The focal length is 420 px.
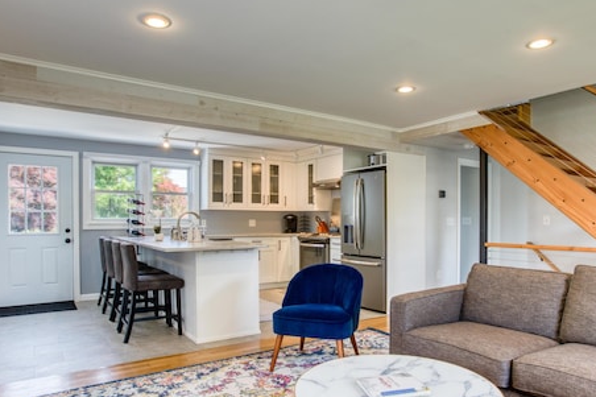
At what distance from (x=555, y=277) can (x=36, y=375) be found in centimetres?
378

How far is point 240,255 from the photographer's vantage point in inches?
165

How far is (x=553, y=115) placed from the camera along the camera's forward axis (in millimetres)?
4787

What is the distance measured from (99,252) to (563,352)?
595 centimetres

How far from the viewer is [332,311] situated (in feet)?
10.4

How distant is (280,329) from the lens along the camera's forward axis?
10.5 feet

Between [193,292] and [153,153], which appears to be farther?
[153,153]

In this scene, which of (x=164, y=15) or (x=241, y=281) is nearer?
(x=164, y=15)

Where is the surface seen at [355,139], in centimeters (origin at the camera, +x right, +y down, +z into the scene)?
(68, -69, 497)

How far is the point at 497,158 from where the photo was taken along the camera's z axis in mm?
4242

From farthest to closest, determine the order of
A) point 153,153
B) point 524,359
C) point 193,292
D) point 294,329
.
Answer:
point 153,153, point 193,292, point 294,329, point 524,359

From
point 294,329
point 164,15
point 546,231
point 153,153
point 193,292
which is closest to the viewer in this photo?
point 164,15

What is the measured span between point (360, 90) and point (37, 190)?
190 inches

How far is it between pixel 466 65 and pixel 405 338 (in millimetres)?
2070

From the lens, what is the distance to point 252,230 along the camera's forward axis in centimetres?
764

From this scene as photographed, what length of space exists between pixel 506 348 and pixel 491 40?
194 centimetres

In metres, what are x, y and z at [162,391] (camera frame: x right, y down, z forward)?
(-0.92, 1.31, 2.81)

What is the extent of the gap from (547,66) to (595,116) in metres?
1.72

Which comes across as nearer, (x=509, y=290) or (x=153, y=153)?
(x=509, y=290)

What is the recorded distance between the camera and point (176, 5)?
238 cm

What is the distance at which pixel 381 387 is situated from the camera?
1665 millimetres

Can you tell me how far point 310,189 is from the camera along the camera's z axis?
7.36 m

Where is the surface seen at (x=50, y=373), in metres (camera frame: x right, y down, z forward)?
(-1.88, 1.34, 3.19)
